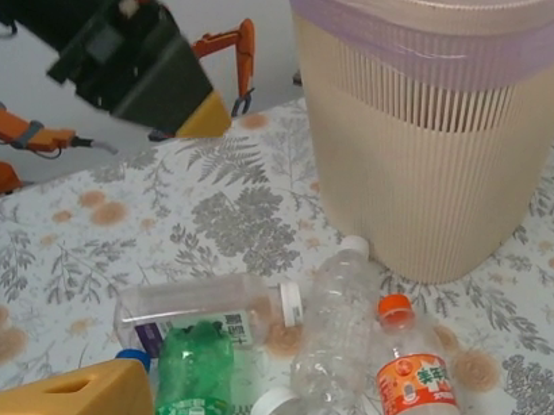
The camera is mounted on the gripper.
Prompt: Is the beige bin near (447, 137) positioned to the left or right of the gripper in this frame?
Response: Right.

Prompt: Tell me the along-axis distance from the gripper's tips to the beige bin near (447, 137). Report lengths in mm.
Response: ~314 mm.

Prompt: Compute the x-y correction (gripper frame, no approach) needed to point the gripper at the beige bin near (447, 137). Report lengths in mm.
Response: 71 mm to the right and 71 mm down.

